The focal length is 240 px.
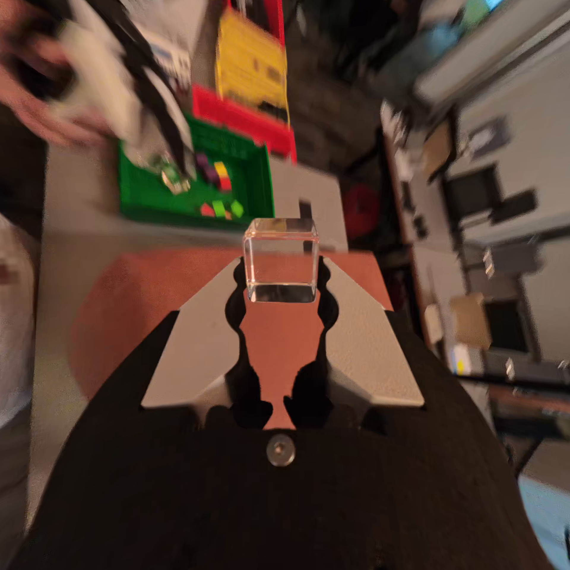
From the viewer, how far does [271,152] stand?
107.9cm

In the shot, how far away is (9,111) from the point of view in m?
1.188

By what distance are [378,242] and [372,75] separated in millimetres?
2643

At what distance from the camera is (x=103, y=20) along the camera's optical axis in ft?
0.548

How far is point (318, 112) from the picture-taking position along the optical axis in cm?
260.4

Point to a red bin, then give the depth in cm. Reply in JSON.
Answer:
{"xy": [240, 120], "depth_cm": 95.0}

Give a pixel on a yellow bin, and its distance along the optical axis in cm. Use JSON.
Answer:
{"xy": [252, 68], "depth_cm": 100.5}

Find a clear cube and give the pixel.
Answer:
[280,246]

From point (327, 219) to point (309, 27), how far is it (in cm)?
344.2

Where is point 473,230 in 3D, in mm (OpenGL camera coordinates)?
(3093, 899, -3927)

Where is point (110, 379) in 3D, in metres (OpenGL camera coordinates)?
(-0.049, -0.027, -0.068)

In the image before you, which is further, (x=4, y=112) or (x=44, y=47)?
(x=4, y=112)

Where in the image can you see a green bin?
[138, 197]

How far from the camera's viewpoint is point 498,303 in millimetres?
1333

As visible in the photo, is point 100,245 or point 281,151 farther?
point 281,151

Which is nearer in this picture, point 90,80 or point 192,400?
point 192,400

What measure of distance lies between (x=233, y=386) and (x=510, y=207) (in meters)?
2.978

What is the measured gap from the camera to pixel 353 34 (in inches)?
108.63

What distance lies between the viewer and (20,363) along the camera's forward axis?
355 mm

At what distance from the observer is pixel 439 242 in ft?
6.640

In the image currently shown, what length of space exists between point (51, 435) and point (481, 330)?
1.893 metres
